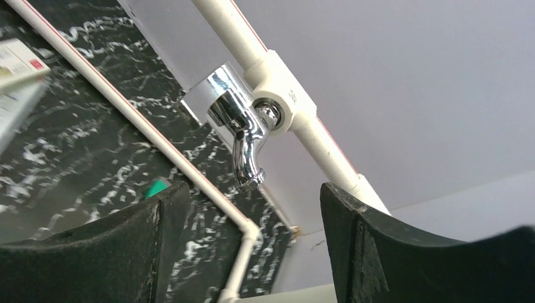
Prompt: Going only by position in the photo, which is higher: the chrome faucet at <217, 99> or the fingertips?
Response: The chrome faucet at <217, 99>.

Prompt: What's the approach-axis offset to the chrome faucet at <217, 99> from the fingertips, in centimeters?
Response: About 4.1 cm.

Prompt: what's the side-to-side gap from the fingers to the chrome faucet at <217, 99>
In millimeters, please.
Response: 20 mm to the left.

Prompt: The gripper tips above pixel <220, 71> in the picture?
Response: No.

